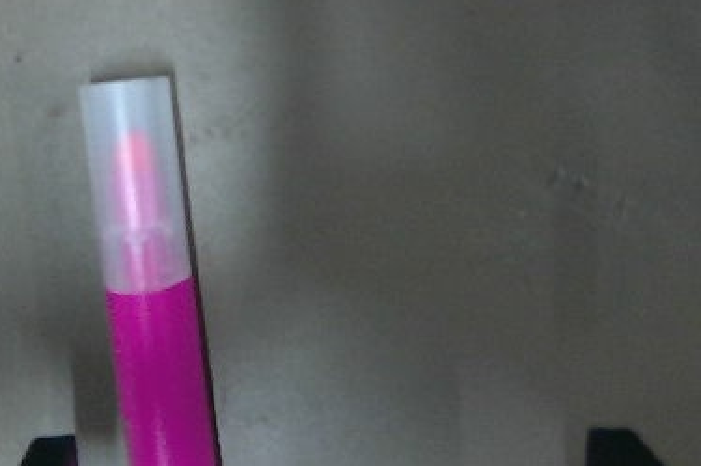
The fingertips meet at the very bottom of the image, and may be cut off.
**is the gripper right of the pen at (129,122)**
Yes.

